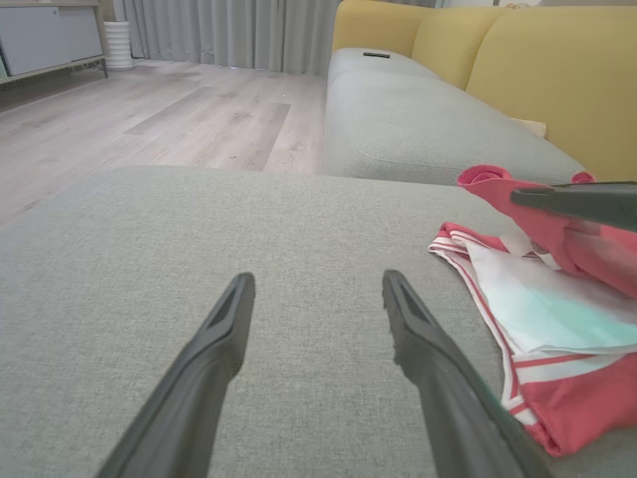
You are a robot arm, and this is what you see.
Estimate how far from the lens the spot at (0,365) is.
185 mm
which is nearer, the garment near (562,319) or the spot at (531,165)
The garment near (562,319)
Along the viewing direction, how far away is the spot at (76,161)?
1255 mm
What's the depth to the spot at (294,455)?
161 mm
If I'm looking through this camera, how far away is the spot at (593,347)?
196 mm
